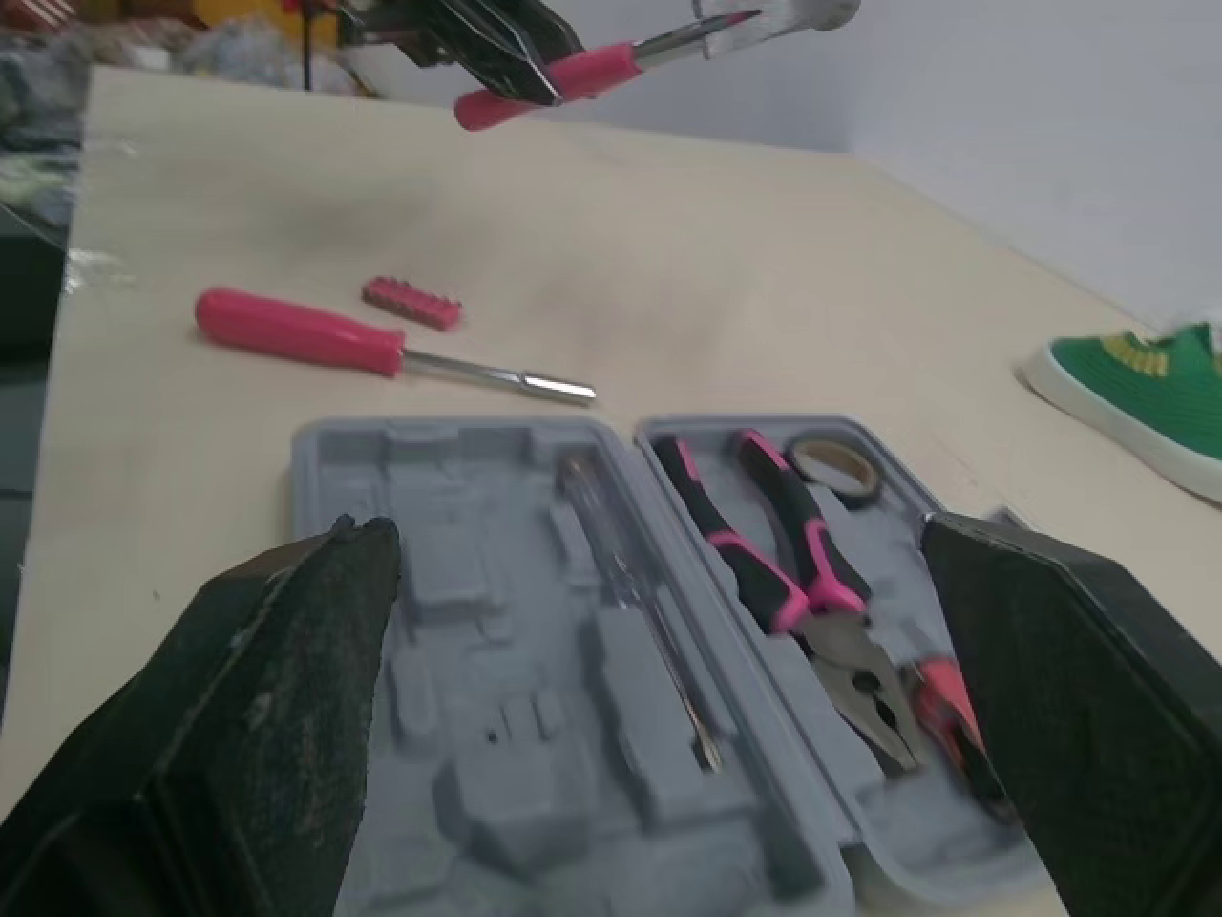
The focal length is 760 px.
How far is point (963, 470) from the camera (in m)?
0.378
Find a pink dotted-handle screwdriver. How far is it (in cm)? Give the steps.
Position in the image: (243, 319)
Endpoints: (195, 308), (591, 403)
Apparent size = √((591 − 195)² + (403 − 308)²) = 407 px
Physical size ≈ 17.3 cm
Distance from the camera = focal length × physical size ÷ apparent size = 760 × 17.3 ÷ 407 = 32.3 cm
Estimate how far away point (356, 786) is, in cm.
7.9
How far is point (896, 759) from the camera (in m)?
0.212
